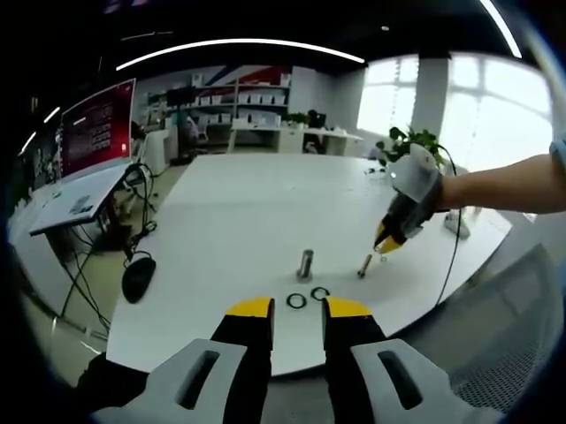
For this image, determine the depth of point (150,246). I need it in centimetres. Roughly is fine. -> Roughly 36 cm.
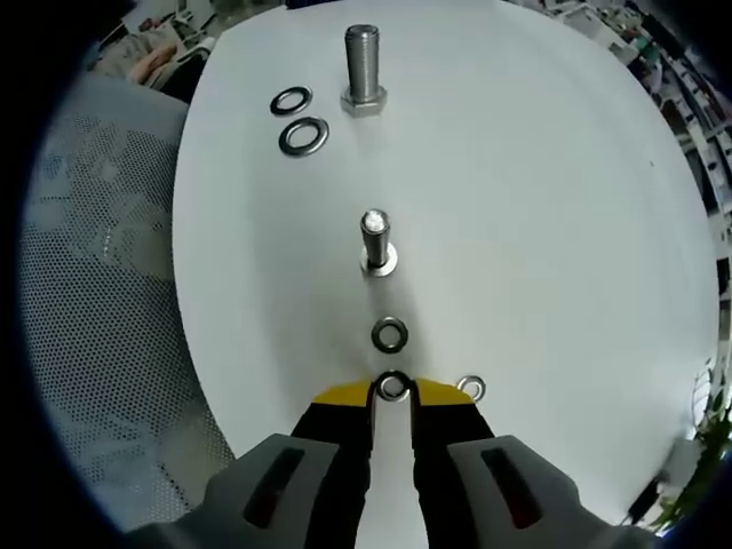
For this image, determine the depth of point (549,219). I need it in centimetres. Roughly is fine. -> Roughly 14 cm.
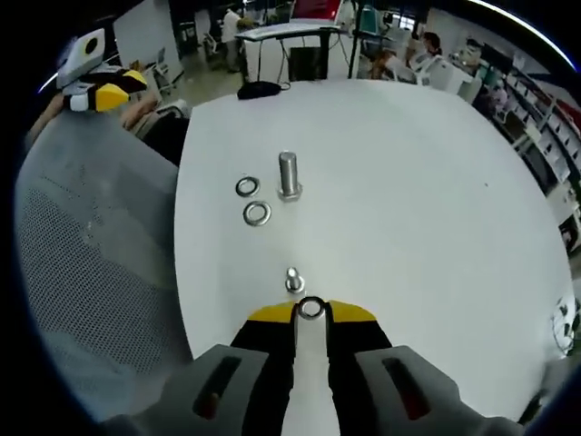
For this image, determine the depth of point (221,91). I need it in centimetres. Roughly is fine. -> Roughly 226 cm.
